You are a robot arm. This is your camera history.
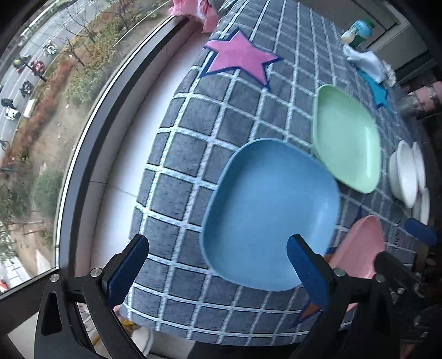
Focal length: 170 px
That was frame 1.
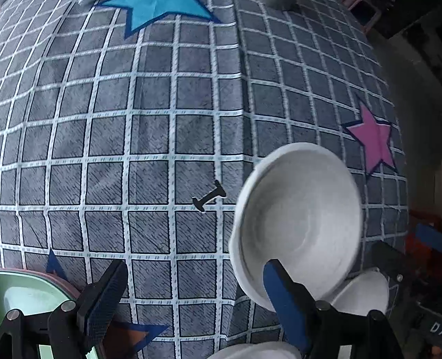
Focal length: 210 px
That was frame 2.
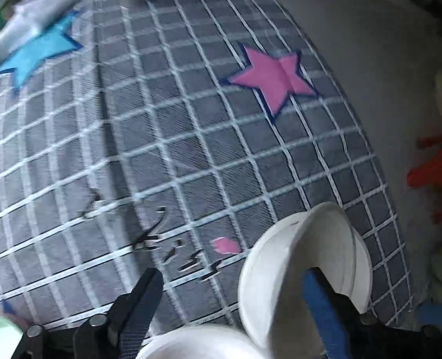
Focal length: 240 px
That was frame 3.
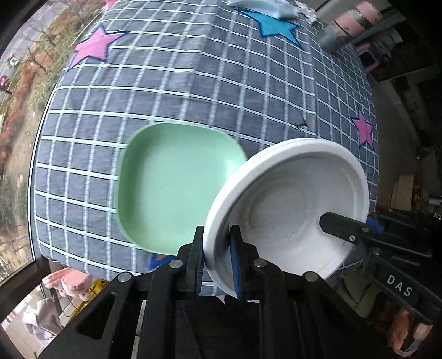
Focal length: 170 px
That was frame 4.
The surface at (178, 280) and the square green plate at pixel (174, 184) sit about 177 millimeters from each other.
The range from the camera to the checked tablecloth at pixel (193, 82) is 250 millimeters.
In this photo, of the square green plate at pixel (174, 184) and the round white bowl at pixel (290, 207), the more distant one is the square green plate.
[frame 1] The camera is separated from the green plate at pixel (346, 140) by 198 millimeters.
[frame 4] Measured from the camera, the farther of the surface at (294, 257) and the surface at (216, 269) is the surface at (294, 257).
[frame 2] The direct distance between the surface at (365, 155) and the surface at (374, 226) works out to 93 millimeters.
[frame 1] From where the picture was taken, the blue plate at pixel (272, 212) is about 174 millimeters away.
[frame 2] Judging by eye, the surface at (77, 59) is 158 millimeters from the camera.
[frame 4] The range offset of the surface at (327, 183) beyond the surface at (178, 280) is 57 millimeters.
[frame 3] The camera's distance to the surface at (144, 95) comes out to 220 millimeters.
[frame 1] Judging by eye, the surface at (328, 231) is 162 millimeters from the camera.
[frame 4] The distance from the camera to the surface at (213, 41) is 250 millimeters.
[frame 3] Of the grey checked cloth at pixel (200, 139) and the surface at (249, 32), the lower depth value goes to the grey checked cloth at pixel (200, 139).
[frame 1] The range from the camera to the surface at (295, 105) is 189 millimeters.
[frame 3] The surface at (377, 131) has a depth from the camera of 1032 millimeters.
